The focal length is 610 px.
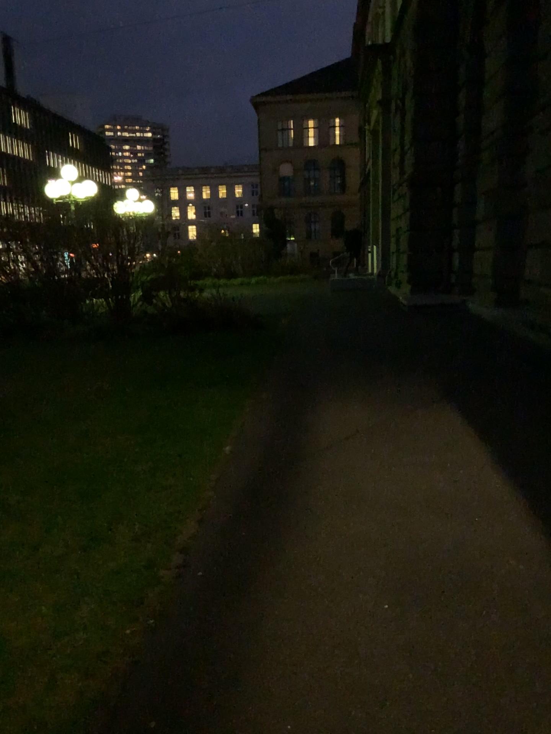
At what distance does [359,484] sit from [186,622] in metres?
1.57

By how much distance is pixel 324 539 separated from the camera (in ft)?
10.0

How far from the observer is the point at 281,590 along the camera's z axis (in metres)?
2.63

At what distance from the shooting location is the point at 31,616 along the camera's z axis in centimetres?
247

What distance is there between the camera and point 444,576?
2664 mm

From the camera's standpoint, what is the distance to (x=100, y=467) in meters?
4.12

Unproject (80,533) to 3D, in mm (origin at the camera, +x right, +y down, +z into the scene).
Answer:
(-1017, 916, 3193)

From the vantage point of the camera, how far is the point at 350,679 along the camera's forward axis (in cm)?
209

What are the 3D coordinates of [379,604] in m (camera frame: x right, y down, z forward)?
(0.43, 1.00, 2.48)

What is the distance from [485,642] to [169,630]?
120cm

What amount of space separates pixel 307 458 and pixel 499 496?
1278 millimetres

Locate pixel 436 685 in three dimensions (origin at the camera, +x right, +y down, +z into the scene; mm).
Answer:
(543, 1095, 2041)

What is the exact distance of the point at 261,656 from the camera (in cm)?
222

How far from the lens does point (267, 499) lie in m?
3.58

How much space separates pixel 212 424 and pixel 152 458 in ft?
2.70

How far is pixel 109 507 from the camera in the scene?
3.50 meters

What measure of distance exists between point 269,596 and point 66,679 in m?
0.86
